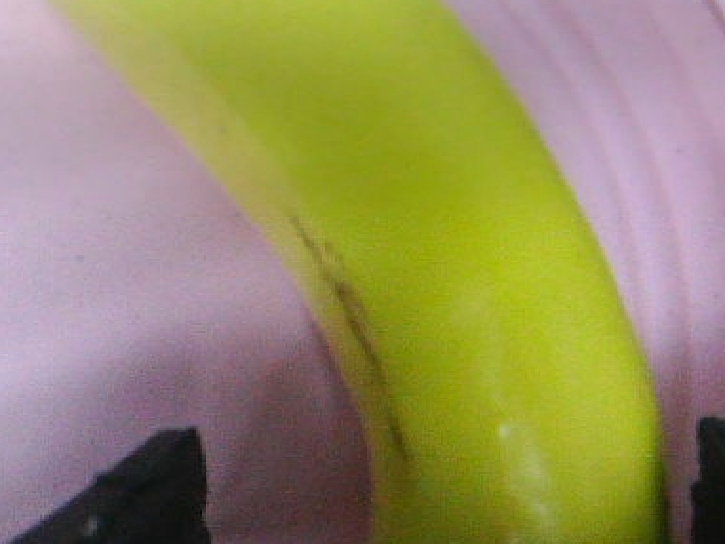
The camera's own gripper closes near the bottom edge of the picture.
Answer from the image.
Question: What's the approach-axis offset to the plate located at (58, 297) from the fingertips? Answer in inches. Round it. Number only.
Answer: 1

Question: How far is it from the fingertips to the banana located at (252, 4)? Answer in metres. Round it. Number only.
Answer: 0.07

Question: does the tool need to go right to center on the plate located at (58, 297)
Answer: Nope.

